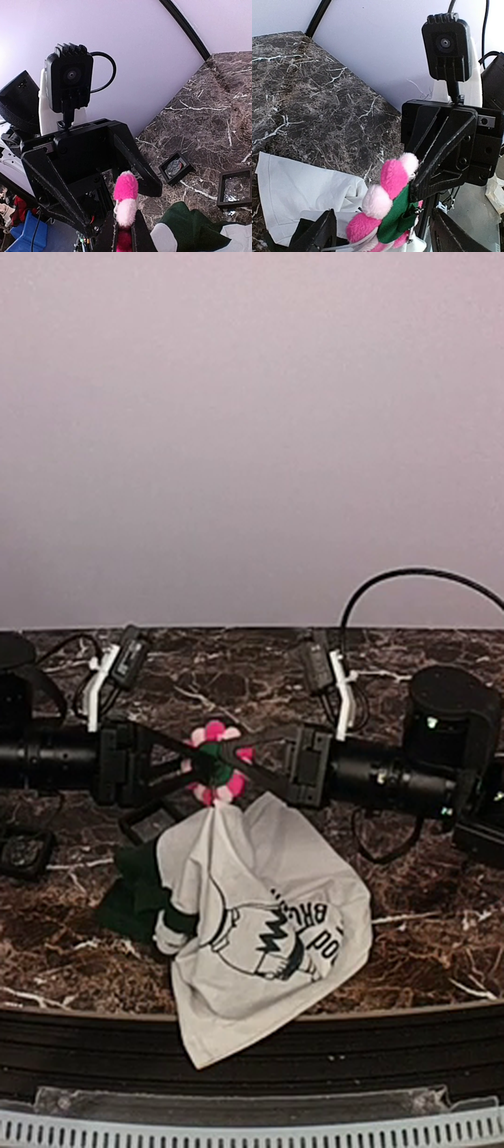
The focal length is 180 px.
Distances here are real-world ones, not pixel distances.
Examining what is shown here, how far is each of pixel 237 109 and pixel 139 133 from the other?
0.38m

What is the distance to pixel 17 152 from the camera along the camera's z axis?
267 mm

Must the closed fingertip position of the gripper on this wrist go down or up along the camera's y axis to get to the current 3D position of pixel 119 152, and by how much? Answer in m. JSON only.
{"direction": "up", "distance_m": 0.027}

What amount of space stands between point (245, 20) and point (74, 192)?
0.67 metres

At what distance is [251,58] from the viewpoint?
0.48m

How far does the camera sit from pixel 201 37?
69.2 cm

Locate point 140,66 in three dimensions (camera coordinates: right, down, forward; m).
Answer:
(0.057, -0.233, 0.684)

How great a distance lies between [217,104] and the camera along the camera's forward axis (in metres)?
0.48

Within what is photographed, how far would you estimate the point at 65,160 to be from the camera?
15.9 cm

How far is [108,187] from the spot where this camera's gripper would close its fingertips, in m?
0.52

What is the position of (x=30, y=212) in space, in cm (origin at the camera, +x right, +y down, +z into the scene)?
(-40.9, 37.1, 63.7)

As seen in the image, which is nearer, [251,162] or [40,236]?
[251,162]

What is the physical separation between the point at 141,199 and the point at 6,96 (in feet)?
1.28

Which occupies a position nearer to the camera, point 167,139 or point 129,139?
point 129,139

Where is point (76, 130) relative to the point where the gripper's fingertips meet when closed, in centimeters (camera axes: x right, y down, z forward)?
(-4.8, -4.8, 7.8)

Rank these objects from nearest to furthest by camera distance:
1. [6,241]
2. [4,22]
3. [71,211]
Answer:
1. [71,211]
2. [4,22]
3. [6,241]

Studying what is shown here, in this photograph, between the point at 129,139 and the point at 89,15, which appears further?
the point at 89,15

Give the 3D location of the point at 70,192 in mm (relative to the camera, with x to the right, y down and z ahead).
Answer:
(-39, 46, 115)

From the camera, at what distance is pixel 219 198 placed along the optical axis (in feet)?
0.90

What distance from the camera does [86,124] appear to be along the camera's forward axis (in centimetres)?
18.6

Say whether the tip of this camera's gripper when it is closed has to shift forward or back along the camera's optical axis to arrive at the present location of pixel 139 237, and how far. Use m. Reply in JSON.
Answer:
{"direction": "back", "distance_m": 0.028}

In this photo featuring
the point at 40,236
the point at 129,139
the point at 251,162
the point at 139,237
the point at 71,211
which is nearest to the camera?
the point at 139,237

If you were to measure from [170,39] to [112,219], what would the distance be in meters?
0.77

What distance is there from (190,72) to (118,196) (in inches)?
30.82

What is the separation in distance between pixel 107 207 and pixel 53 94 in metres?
0.46

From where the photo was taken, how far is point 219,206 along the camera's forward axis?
0.27 metres

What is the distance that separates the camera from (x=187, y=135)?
487 millimetres
